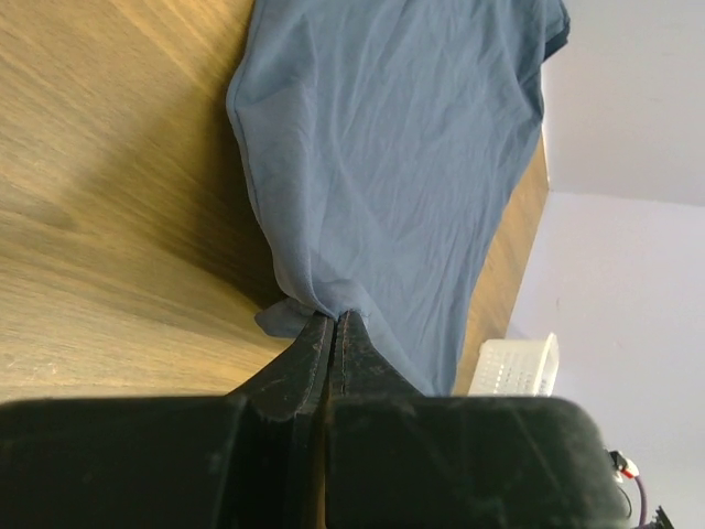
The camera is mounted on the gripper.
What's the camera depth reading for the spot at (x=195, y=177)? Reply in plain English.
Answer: The camera is separated from the spot at (x=195, y=177) by 20.5 cm.
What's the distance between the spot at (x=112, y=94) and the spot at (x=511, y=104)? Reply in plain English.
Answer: From the spot at (x=112, y=94) to the spot at (x=511, y=104) it is 48.7 cm.
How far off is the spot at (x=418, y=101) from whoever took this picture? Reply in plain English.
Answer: From the viewpoint of this photo, the spot at (x=418, y=101) is 37.0 cm away.
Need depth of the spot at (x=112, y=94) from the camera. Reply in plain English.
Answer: The spot at (x=112, y=94) sits 16.6 cm from the camera.
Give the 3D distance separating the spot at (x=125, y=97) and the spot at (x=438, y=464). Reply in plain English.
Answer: Taking depth into account, the spot at (x=125, y=97) and the spot at (x=438, y=464) are 18.9 cm apart.
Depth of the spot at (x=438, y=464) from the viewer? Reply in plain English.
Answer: The distance from the camera to the spot at (x=438, y=464) is 3.1 cm.
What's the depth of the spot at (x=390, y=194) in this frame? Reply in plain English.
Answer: The estimated depth of the spot at (x=390, y=194) from the camera is 36.2 cm.
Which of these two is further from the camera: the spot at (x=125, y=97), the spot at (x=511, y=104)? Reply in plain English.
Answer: Of the spot at (x=125, y=97) and the spot at (x=511, y=104), the one sitting further away is the spot at (x=511, y=104).
